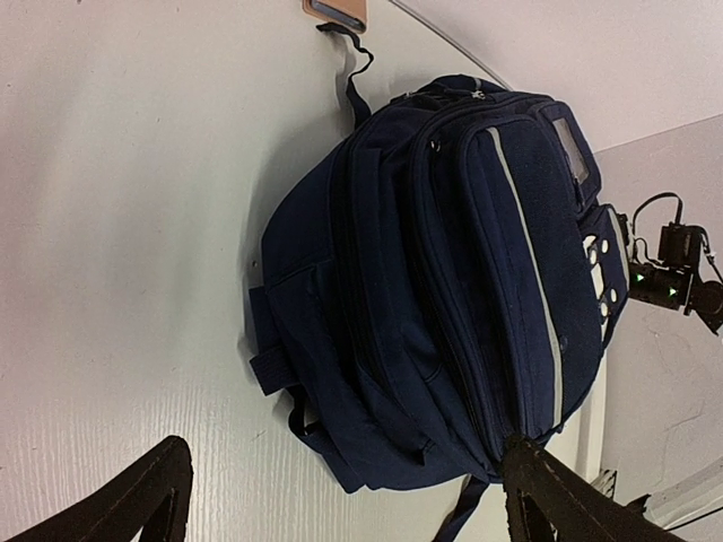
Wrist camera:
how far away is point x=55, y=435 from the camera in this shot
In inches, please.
around 6.4 in
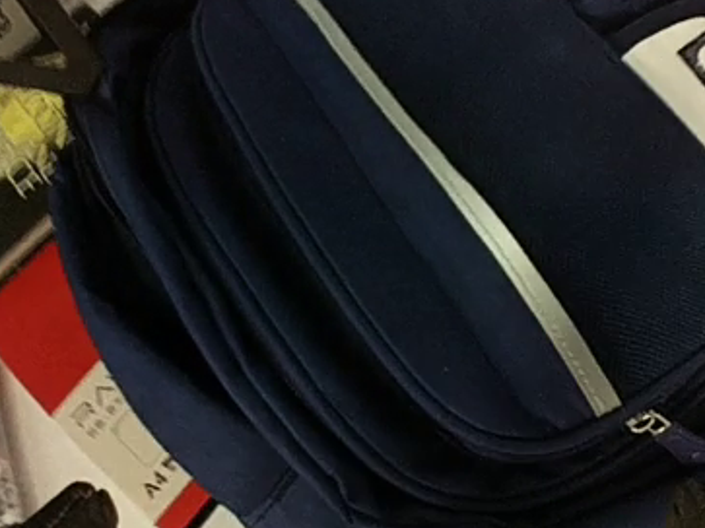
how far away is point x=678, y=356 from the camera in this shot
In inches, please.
around 8.1 in
